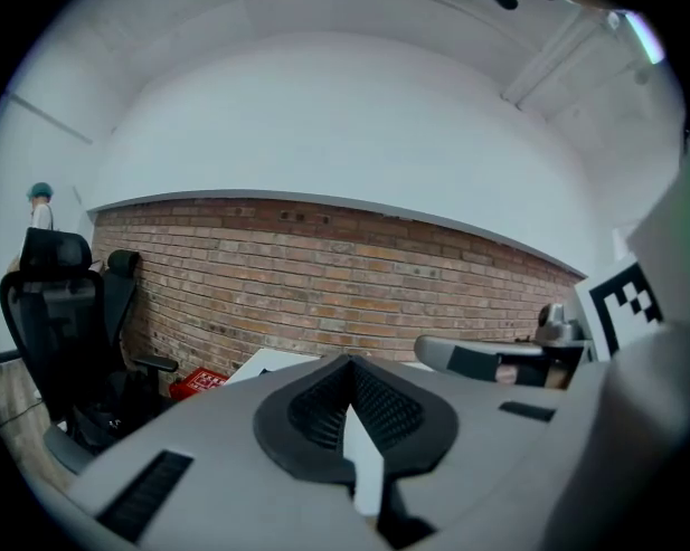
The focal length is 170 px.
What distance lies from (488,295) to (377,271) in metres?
0.668

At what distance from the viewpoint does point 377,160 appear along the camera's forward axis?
598 mm

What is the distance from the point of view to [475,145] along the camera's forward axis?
0.614 metres

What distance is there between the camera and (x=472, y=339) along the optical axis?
76.6 centimetres

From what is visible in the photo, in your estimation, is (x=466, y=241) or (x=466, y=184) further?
(x=466, y=241)

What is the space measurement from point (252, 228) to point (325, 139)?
51.8 cm

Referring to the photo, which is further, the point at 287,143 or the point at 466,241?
the point at 466,241

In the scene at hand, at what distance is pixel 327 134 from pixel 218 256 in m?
0.752

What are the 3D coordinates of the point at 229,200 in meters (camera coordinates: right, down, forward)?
(-0.584, -0.377, 0.718)

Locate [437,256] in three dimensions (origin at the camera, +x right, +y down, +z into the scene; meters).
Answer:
(0.451, -0.092, 0.756)

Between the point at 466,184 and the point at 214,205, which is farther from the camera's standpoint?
the point at 214,205

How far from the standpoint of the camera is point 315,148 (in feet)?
1.932

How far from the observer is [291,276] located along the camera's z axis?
28.73 inches

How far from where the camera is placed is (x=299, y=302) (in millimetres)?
730

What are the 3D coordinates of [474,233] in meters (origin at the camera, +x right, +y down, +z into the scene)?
(0.634, -0.207, 0.691)

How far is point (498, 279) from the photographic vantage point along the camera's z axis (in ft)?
2.543

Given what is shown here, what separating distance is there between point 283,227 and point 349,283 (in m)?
0.393

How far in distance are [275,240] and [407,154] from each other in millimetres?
694

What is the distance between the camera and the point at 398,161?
601mm

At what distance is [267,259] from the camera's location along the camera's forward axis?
2.382ft

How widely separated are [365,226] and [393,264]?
0.215 m
